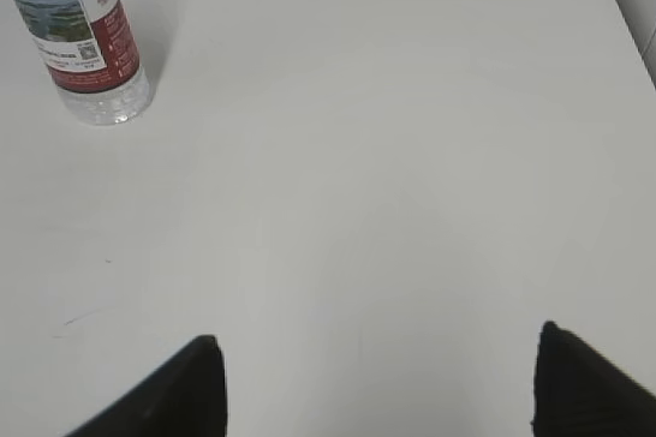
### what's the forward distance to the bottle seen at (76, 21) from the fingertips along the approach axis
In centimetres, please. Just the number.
31.2

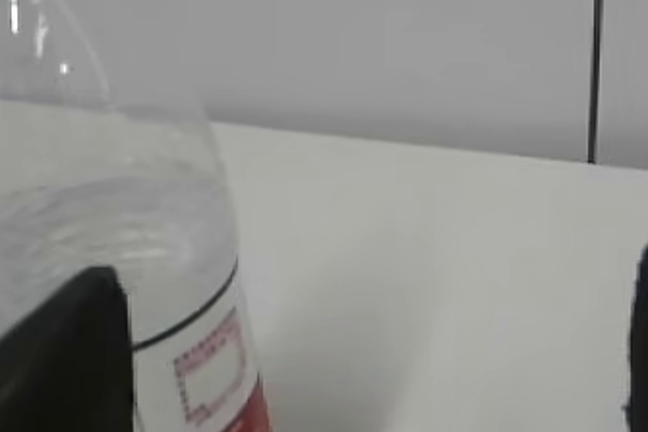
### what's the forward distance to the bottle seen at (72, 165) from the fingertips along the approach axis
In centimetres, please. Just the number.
7.3

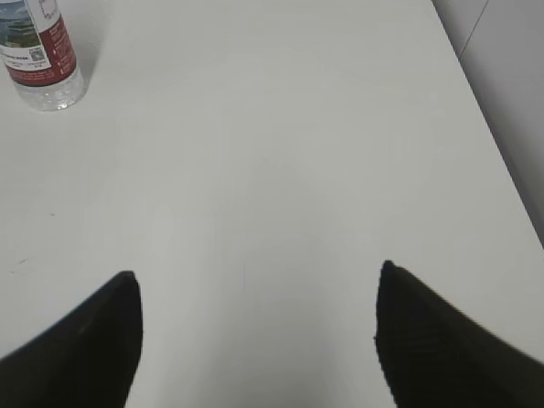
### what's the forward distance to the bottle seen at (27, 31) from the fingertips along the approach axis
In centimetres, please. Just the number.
31.2

